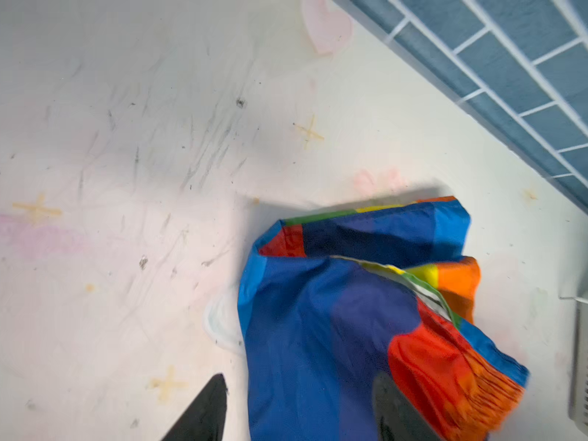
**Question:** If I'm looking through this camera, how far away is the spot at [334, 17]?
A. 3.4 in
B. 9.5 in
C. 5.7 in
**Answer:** B.

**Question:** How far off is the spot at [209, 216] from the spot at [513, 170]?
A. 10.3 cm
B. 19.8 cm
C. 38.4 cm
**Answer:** C.

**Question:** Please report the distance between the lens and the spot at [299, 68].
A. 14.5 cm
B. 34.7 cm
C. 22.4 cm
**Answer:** C.

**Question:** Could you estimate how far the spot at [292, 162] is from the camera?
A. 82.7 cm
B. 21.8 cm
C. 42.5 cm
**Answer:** B.

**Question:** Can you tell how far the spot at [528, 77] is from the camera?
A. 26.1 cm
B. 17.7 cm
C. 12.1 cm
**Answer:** A.

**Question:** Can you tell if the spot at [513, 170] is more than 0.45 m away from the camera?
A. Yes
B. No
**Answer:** B.

